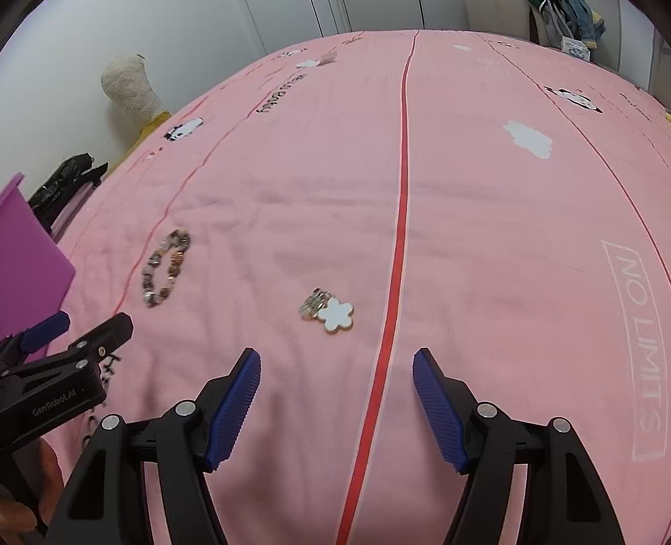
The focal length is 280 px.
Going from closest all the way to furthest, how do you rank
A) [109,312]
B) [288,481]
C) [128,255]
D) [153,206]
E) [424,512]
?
[424,512], [288,481], [109,312], [128,255], [153,206]

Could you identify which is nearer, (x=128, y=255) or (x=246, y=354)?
(x=246, y=354)

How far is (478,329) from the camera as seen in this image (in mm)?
127

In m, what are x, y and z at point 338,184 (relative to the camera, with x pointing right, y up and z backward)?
(0.002, 0.073, -0.218)

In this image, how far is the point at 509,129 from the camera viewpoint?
23.0 cm

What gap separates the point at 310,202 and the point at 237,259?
0.072 m

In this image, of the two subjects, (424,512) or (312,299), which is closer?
(424,512)

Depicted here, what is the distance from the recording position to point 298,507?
0.094 metres

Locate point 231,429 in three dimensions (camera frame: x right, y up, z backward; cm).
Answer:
(-3.4, -5.1, -7.5)

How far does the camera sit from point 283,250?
18.8 cm

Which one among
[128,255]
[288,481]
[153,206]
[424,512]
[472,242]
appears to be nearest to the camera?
[424,512]

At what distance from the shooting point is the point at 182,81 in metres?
1.553

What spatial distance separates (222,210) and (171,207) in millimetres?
90

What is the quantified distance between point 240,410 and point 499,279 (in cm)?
14.8

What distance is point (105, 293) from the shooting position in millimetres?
220

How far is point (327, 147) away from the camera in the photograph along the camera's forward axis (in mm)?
260

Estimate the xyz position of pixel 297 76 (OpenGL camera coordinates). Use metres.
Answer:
(-0.082, 0.428, -0.482)

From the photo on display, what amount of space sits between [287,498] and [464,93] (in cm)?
46.4

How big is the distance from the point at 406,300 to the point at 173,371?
156 mm

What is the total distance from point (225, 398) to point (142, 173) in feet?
1.514

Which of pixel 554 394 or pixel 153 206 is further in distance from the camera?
pixel 153 206

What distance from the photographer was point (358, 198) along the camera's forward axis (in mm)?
203

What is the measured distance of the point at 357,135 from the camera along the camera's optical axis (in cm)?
26.3
